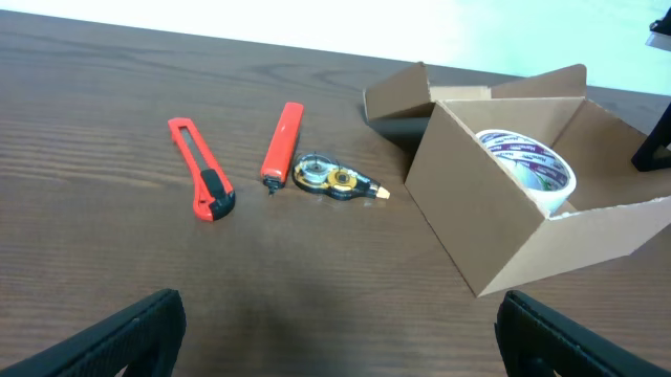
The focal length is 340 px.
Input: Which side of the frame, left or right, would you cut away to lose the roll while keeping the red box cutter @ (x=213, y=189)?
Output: right
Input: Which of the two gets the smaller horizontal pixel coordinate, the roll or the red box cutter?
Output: the red box cutter
